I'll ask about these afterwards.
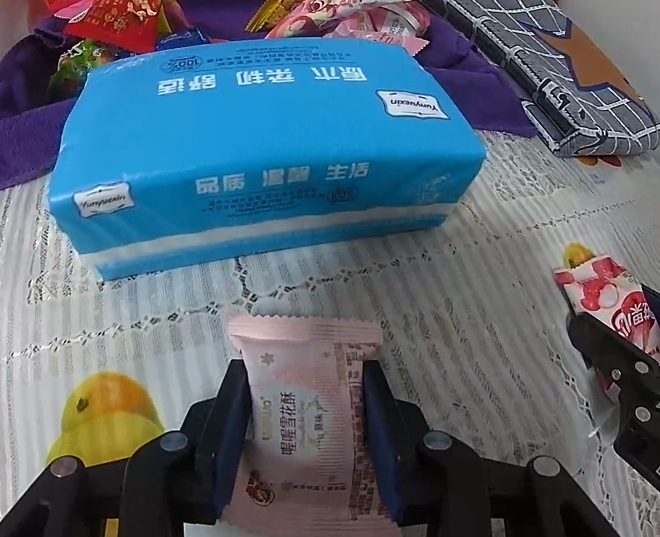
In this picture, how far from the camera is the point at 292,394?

10 cm

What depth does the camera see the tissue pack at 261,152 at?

10 cm

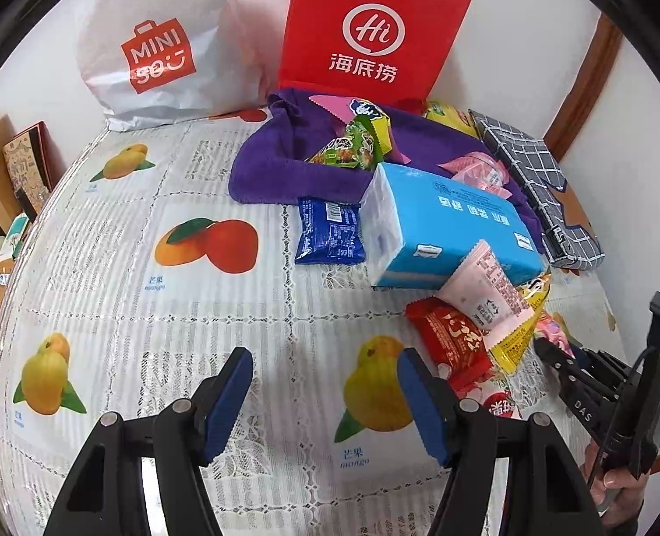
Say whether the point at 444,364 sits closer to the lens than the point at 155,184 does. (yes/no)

yes

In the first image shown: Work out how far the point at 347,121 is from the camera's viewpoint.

12 cm

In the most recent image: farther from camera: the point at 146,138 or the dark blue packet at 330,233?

the point at 146,138

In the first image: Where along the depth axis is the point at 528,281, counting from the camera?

17 cm

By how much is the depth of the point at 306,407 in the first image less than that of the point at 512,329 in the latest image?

7 cm

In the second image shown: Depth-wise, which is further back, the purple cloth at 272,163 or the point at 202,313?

the purple cloth at 272,163

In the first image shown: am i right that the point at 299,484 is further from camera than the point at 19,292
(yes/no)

no

